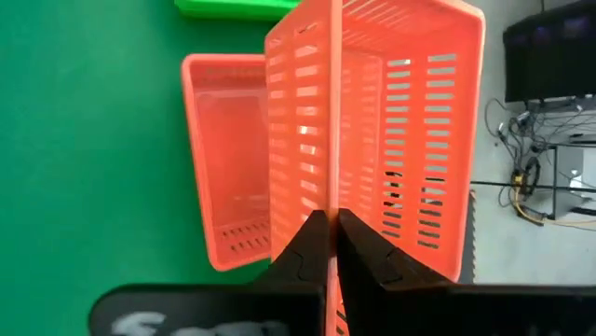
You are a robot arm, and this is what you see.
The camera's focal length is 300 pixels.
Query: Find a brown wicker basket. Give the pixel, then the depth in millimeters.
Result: Brown wicker basket not found
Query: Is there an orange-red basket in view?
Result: Yes
